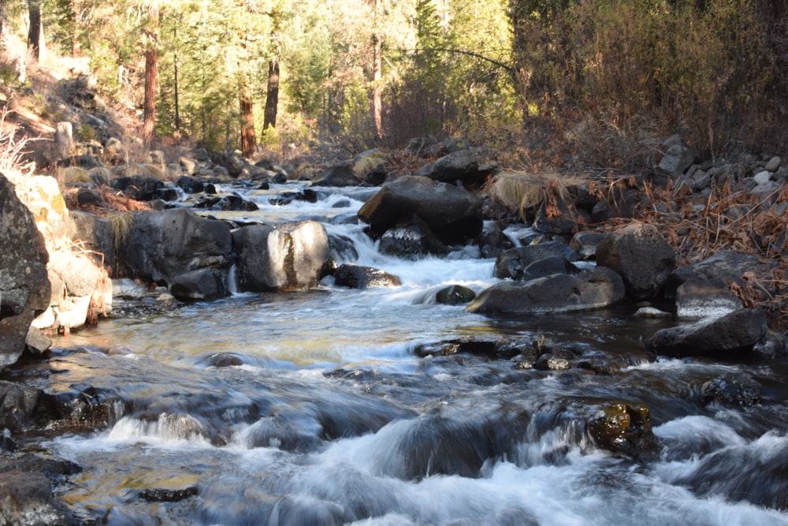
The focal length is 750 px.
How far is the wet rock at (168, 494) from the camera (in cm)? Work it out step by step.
Opposite edges: (138, 497), (199, 492)
Physical size ≈ 29.7 cm
Apparent size = √((199 - 138)² + (497 - 492)²) = 61 px
Depth = focal length × physical size / apparent size = 750 × 29.7 / 61 = 365.2 cm
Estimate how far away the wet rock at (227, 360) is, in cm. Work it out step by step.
Opposite edges: (207, 361), (241, 358)
Physical size ≈ 27.7 cm
Apparent size = √((241 - 207)² + (361 - 358)²) = 34 px
Depth = focal length × physical size / apparent size = 750 × 27.7 / 34 = 611.0 cm
